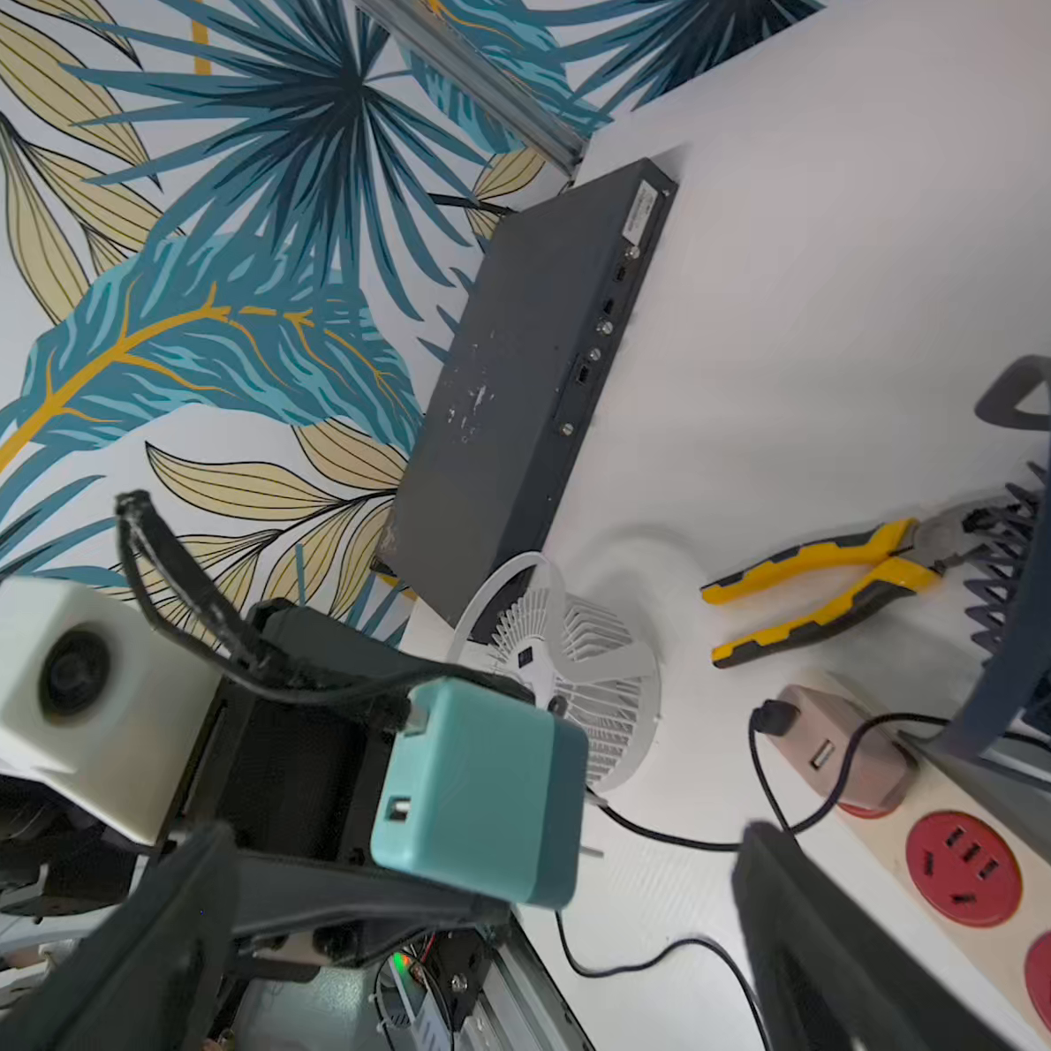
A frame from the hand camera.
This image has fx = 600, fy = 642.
For my lab report, what is the width of the teal adapter located at (481,802)? -> 48mm.
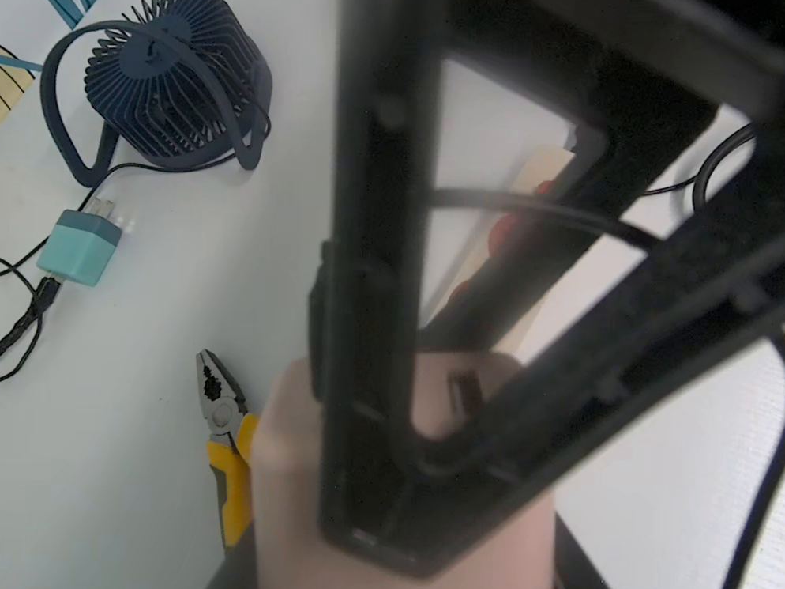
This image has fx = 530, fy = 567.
For my lab report, what is the width of the plug located at (85,236)? -> 46mm.
